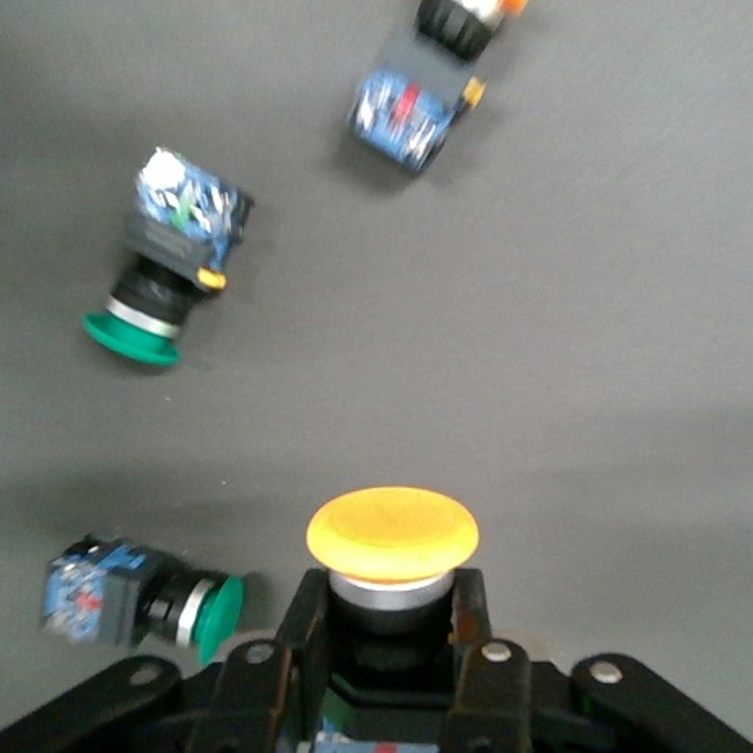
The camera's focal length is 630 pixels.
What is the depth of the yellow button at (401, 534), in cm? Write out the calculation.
Real span ≈ 3.8 cm
Endpoints: (308, 534), (477, 534)
Span in the image = 477 - 308 = 169 px
Depth = focal length × real span / span in the image = 630 × 3.8 / 169 = 14.2 cm
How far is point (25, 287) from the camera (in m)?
0.27
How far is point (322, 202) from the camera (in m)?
0.26
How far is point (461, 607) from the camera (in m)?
0.14
